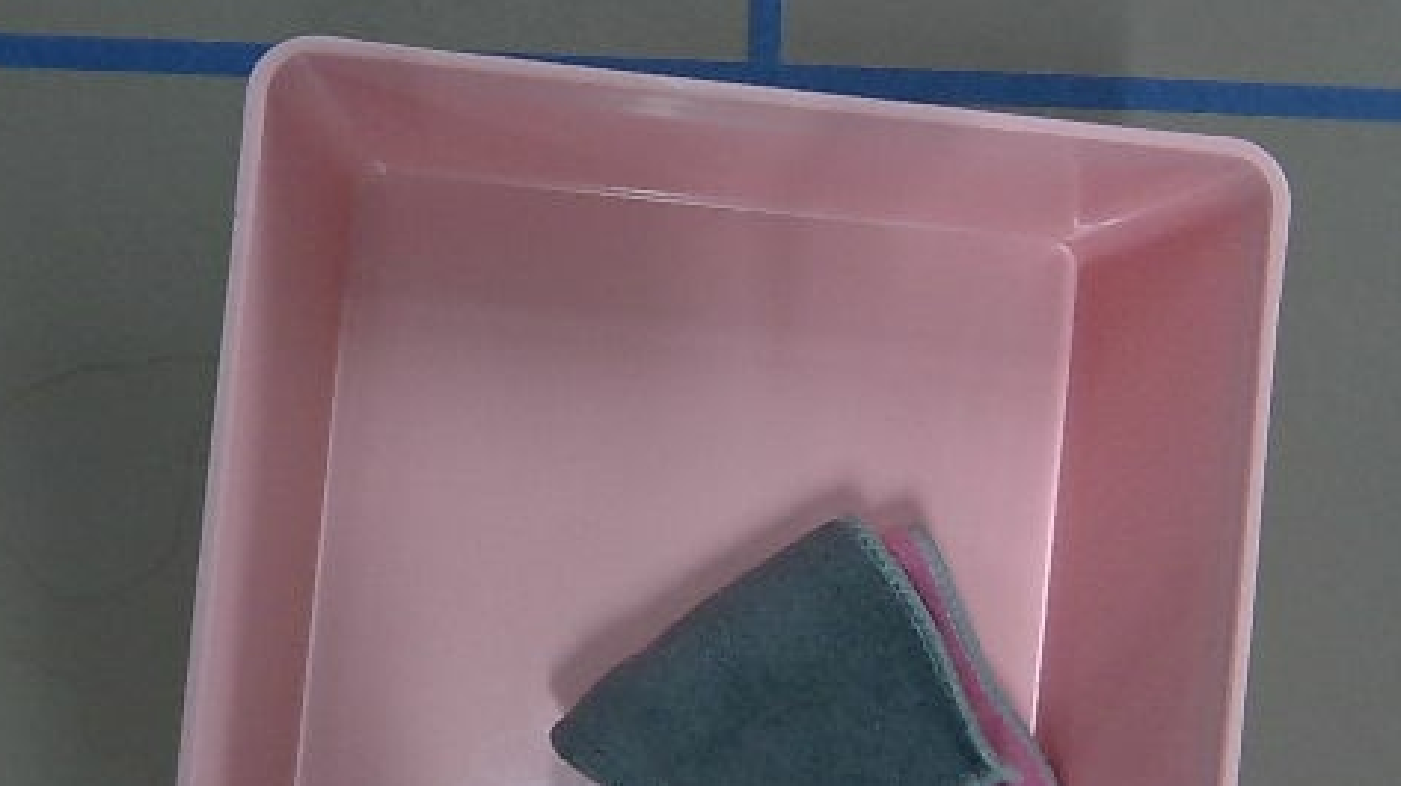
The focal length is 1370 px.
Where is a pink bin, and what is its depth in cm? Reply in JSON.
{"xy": [580, 333], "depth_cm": 41.7}
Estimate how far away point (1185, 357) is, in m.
0.361
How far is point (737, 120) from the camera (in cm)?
33.3
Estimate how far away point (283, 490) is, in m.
0.367
